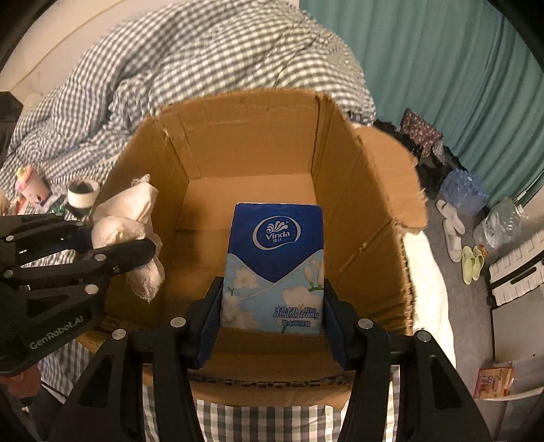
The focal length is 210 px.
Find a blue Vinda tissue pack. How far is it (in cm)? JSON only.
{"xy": [272, 286], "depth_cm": 10.0}
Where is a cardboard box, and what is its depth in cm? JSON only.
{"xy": [212, 154], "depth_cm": 29.8}
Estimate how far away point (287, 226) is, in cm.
11.3
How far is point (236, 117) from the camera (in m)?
0.245
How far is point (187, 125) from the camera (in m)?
0.248
